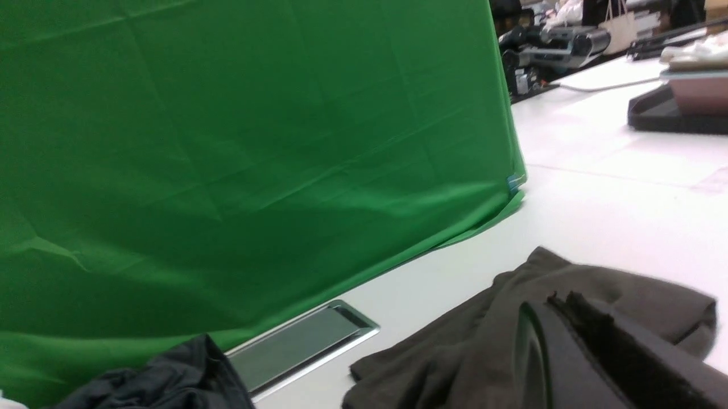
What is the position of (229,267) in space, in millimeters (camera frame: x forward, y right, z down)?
(675, -179, 75)

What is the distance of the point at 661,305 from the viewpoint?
0.518 metres

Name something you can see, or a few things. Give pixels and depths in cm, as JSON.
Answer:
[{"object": "shirt", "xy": [454, 352], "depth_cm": 51.9}]

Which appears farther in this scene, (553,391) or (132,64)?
(132,64)

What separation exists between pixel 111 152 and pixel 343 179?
29.9 centimetres

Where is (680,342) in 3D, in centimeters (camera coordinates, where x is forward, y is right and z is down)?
(48.2, 29.4, 12.4)

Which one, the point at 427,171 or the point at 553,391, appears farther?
the point at 427,171

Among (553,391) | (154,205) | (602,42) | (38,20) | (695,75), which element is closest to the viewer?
(553,391)

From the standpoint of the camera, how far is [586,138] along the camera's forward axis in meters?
1.213

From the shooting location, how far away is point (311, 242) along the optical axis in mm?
728

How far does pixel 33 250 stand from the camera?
1.844 ft

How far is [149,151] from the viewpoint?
0.601 meters

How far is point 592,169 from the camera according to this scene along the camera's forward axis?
1.024 metres

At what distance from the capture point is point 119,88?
57.4 centimetres

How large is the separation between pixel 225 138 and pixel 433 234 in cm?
37.0

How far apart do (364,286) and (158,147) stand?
0.346 m

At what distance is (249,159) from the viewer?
0.661 meters

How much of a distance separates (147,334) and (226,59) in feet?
1.155
